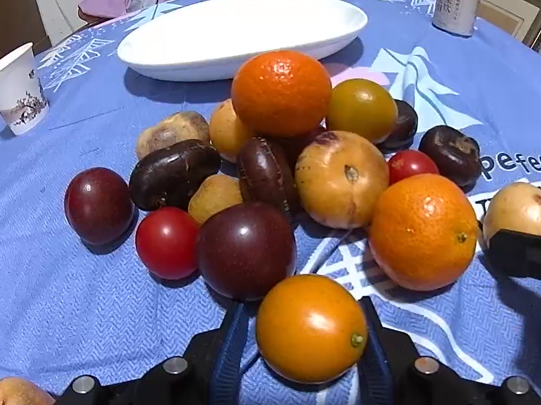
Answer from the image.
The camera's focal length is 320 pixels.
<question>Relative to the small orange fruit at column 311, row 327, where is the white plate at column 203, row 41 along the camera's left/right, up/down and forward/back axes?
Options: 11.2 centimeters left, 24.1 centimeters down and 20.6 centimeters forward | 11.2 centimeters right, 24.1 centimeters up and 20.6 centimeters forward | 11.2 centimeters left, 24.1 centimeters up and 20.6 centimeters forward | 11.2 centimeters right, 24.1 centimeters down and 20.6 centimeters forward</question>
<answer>11.2 centimeters left, 24.1 centimeters up and 20.6 centimeters forward</answer>
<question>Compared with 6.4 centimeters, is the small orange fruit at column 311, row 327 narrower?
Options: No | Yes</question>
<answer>Yes</answer>
